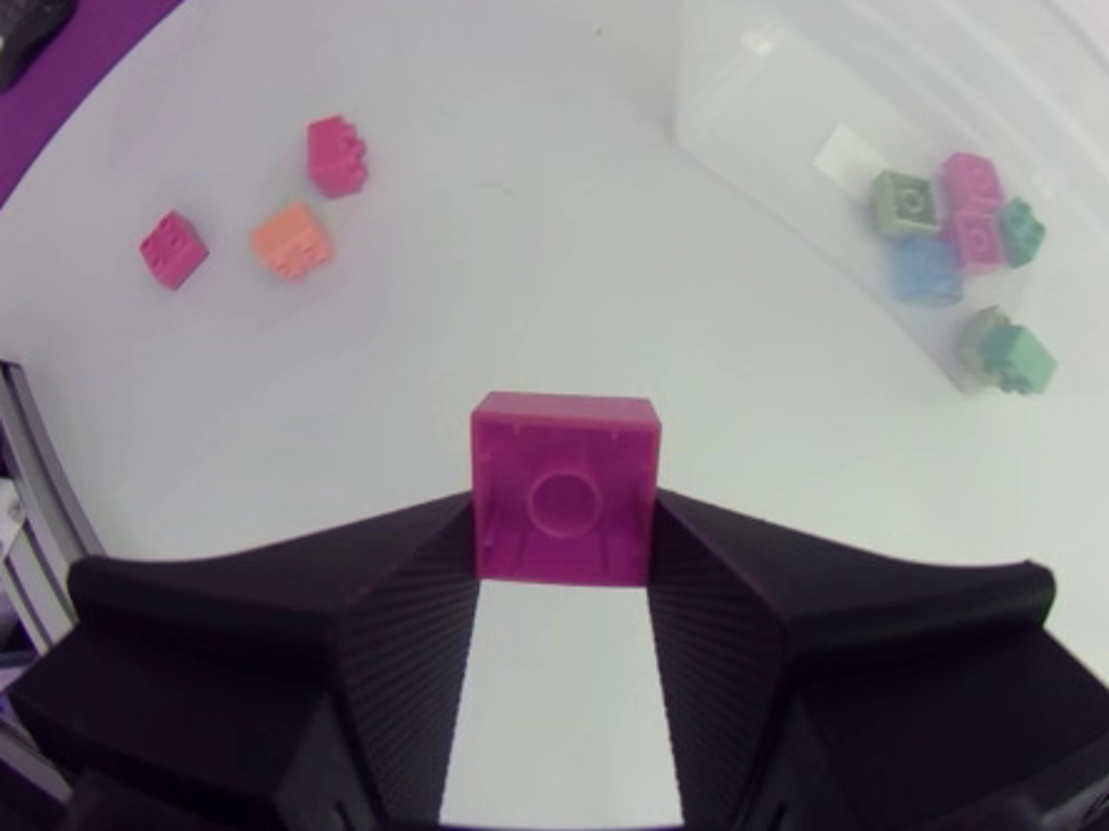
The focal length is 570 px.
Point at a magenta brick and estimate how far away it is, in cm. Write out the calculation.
Position in the image: (565, 487)
Edge pixels: (472, 485), (654, 494)
Span in the image = sqrt((654 - 472)^2 + (494 - 485)^2) = 182 px
Actual span ≈ 3.1 cm
Depth = focal length * actual span / span in the image = 570 * 3.1 / 182 = 9.7 cm
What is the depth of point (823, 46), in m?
0.156
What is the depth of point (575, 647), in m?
0.236
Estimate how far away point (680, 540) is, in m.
0.076
